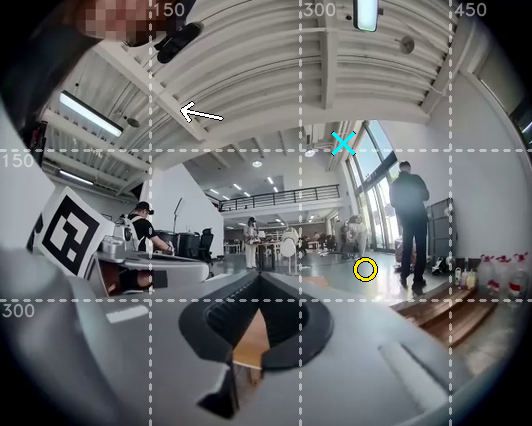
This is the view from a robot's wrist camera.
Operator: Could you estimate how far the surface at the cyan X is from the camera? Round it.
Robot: 4.8 m
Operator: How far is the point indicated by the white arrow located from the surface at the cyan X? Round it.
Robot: 6.1 m
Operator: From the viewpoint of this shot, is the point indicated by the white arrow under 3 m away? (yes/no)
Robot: yes
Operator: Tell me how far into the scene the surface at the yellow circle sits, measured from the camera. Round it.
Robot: 2.5 m
